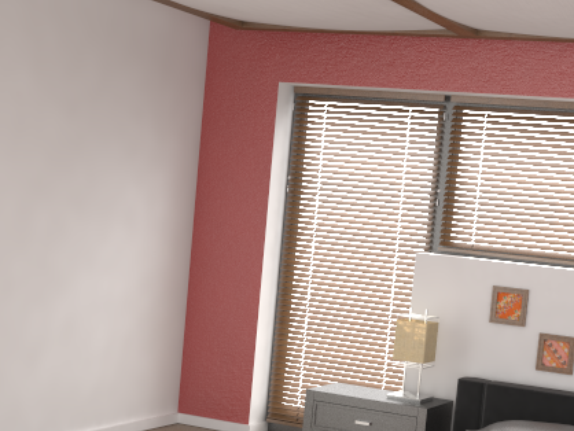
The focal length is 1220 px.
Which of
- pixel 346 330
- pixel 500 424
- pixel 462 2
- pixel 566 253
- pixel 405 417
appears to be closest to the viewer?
pixel 462 2

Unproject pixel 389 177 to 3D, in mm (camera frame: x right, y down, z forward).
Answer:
(595, -218, 7081)

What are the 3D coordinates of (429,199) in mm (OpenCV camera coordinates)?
(815, -91, 6964)

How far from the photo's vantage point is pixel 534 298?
6.37 m

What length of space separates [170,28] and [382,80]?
1240 millimetres

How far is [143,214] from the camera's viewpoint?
7.02 m

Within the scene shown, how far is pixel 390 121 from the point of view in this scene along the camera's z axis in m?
7.10

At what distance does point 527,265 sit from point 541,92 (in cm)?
93

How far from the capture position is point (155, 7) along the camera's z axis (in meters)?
6.97

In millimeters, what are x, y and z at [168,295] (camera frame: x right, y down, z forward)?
(-700, 480, 7303)

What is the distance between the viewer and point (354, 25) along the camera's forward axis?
6308mm

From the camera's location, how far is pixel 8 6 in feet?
19.4

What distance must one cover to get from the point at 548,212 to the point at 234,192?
6.23 feet

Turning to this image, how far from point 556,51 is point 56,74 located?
258 centimetres

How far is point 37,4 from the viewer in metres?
6.10

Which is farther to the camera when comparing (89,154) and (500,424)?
(89,154)

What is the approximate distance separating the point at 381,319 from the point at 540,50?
1792 millimetres

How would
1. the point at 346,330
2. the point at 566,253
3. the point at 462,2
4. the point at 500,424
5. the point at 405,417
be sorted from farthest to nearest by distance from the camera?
the point at 346,330, the point at 566,253, the point at 405,417, the point at 500,424, the point at 462,2

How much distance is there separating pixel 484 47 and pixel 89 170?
7.26 ft

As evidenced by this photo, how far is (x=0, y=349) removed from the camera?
6.04 m

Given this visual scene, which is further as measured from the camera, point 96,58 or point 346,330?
point 346,330

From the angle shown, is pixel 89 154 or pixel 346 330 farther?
pixel 346 330

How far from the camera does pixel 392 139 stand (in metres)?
7.10
